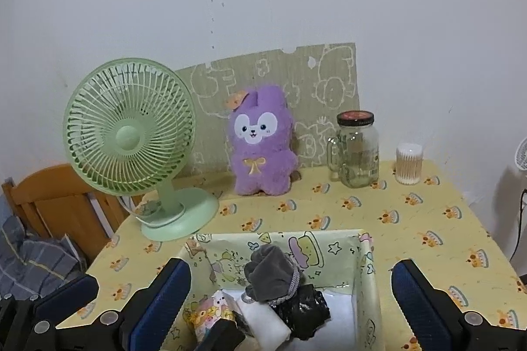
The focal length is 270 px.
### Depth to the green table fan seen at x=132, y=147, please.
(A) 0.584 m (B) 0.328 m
(B)

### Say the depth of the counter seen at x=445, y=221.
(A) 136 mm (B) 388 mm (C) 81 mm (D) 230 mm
(B)

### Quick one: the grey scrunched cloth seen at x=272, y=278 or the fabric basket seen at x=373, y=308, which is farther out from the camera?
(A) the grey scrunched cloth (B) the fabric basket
(A)

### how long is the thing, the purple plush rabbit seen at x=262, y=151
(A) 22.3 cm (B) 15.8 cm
(A)

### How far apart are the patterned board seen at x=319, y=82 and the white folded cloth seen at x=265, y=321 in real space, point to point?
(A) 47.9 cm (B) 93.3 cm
(A)

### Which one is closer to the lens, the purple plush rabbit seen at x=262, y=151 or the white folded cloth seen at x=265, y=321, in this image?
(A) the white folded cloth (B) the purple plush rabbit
(A)

